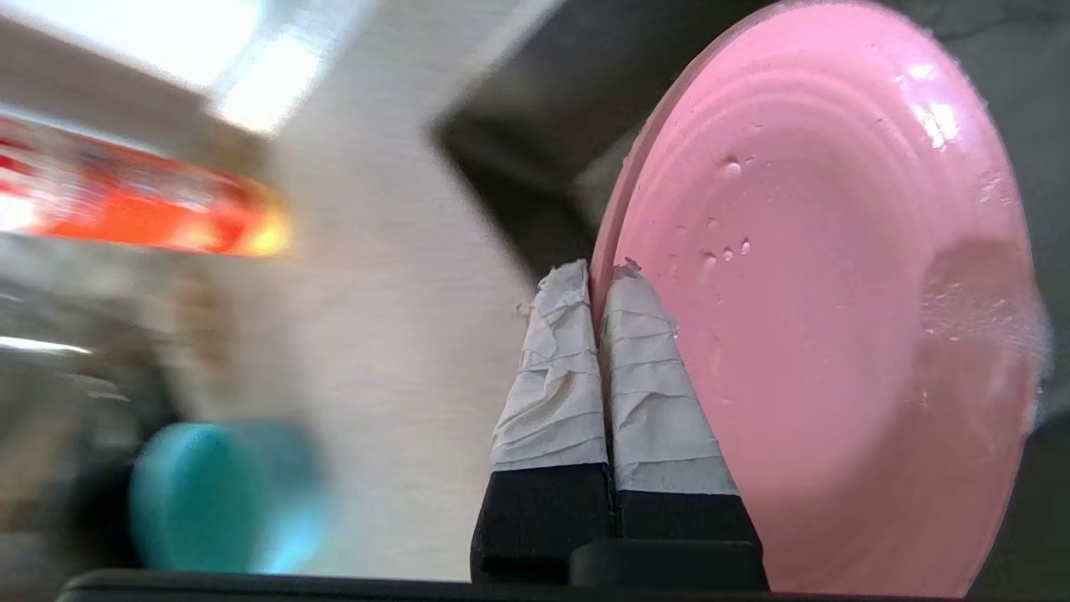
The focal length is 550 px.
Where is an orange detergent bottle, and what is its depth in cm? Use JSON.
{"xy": [87, 189], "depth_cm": 28.1}
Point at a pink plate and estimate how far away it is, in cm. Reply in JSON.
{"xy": [815, 220], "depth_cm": 17.2}
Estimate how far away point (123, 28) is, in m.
0.312
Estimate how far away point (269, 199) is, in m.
0.382
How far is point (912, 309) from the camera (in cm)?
19.2
